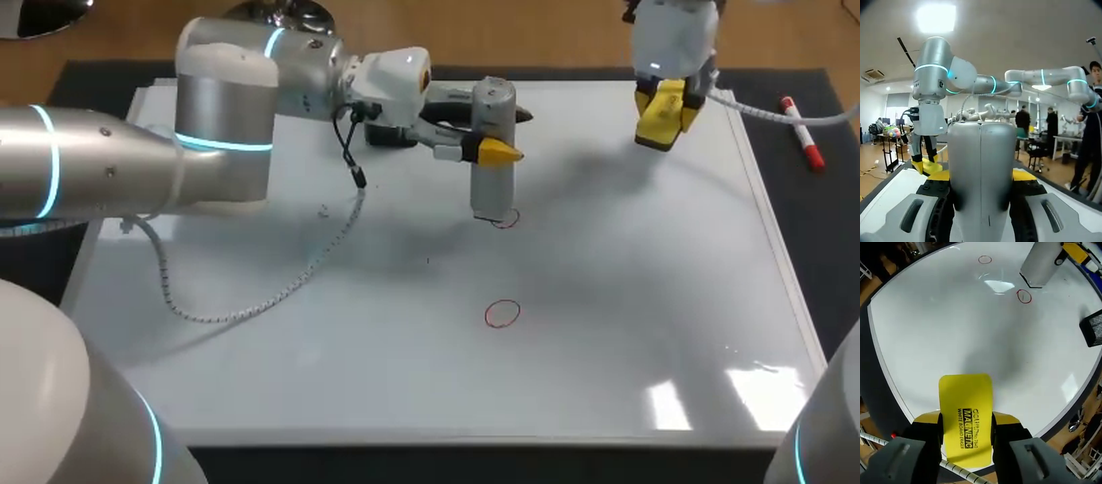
deeper of the yellow eraser at 965,393 and pixel 980,371 = Pixel 980,371.
pixel 915,382 camera depth = 18 centimeters.
distance from camera to pixel 922,385 = 18 centimeters.
proximity winner pixel 968,411 vs pixel 902,406 = Pixel 968,411.
pixel 918,284 observed depth = 20 centimeters.
